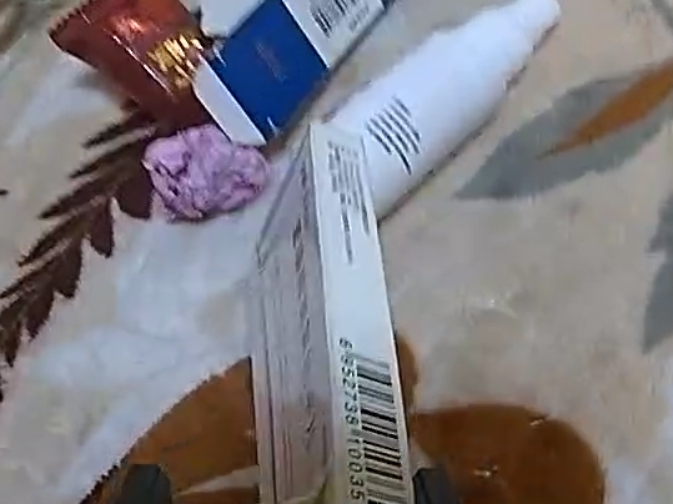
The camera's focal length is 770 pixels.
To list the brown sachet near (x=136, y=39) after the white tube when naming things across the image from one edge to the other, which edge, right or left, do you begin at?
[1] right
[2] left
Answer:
[1]
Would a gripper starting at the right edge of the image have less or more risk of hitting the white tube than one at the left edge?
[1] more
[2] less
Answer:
[1]
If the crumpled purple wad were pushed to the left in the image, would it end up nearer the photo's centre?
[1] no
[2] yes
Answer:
[1]
